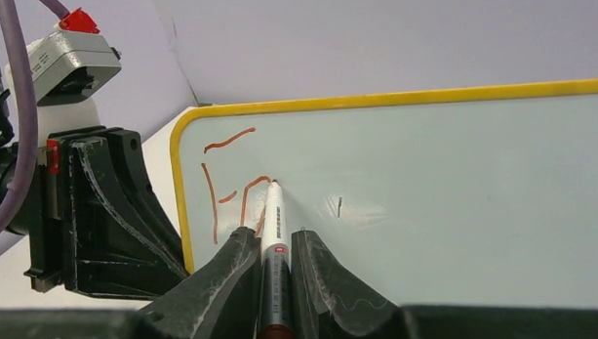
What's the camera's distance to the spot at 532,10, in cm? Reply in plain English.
The z-distance from the camera to the spot at 532,10 is 46.6 cm.
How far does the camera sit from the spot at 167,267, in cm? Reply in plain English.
The spot at 167,267 has a depth from the camera of 26.1 cm.
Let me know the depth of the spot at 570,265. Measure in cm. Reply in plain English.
Measured from the camera, the spot at 570,265 is 19.0 cm away.
